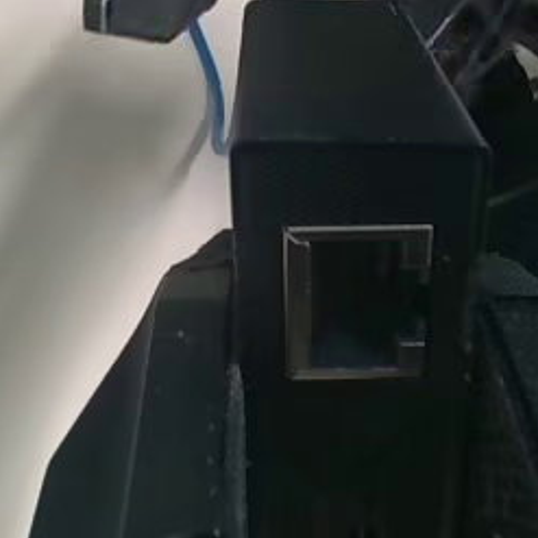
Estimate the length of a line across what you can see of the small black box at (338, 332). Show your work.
Actual span ≈ 1.9 cm
Edges: (236, 332), (467, 332)
Span in pixels = 467 − 236 = 231 px
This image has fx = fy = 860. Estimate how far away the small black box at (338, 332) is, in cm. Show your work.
Distance from the camera = focal length × actual span ÷ span in pixels = 860 × 1.9 ÷ 231 = 7.1 cm
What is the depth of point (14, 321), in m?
0.23
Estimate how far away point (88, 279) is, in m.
0.25
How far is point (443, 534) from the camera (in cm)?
7.8
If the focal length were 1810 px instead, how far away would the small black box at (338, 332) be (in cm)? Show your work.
Distance from the camera = focal length × actual span ÷ span in pixels = 1810 × 1.9 ÷ 231 = 14.9 cm
